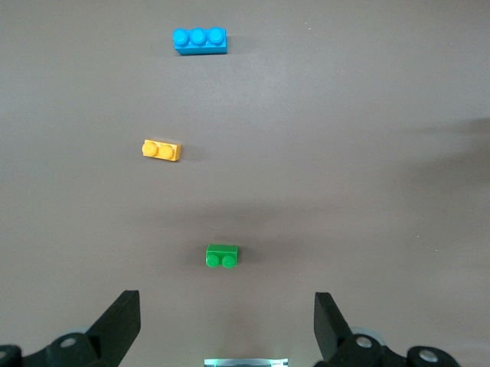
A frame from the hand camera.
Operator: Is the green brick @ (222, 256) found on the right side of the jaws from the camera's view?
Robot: no
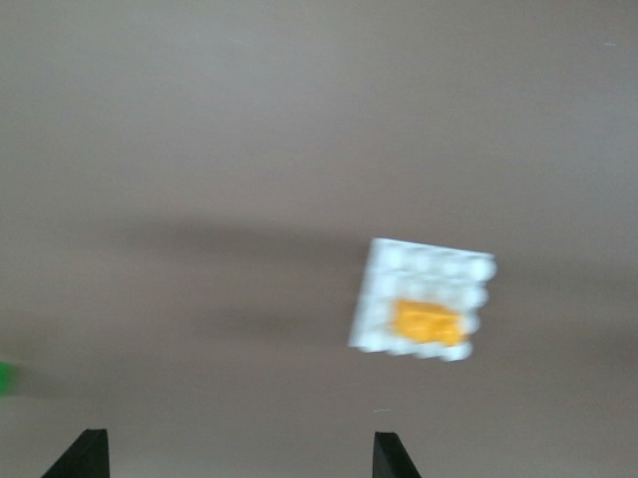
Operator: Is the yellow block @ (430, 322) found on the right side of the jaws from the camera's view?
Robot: yes
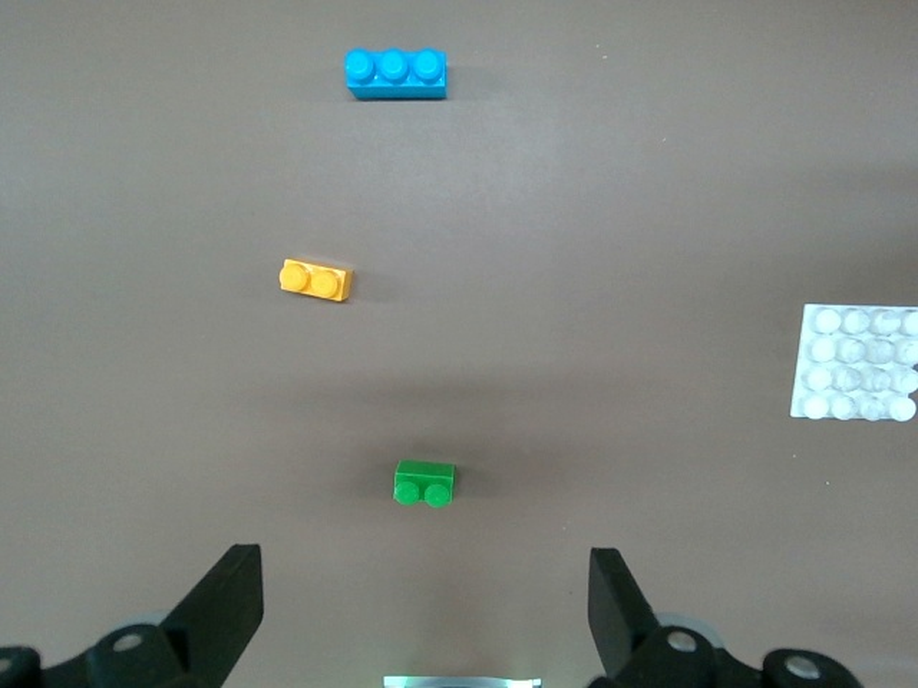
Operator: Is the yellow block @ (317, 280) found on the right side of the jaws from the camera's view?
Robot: no
